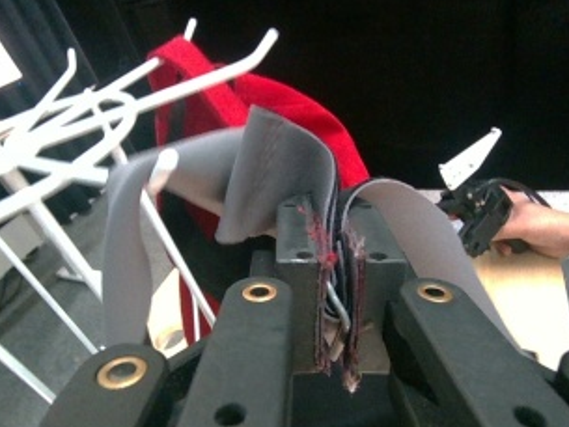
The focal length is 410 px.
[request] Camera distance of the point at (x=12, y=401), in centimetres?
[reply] 138.2 cm
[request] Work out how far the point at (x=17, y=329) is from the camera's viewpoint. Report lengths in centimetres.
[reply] 169.9 cm
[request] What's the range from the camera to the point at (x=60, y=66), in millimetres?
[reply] 2171 mm
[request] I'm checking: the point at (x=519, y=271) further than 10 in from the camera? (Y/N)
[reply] Y
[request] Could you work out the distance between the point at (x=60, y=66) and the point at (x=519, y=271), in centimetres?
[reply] 239.4 cm
